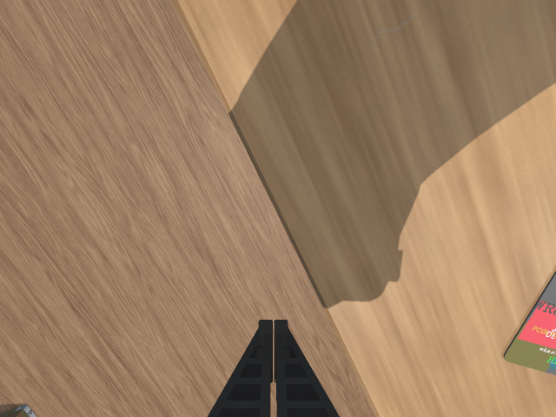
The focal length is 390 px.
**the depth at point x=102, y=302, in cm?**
114.7 cm

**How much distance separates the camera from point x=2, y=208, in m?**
1.056 m

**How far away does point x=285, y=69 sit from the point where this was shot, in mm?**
137 mm

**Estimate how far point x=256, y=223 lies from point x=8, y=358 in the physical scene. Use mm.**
934 mm

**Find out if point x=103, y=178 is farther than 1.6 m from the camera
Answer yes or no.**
No

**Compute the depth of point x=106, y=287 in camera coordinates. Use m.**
1.128 m

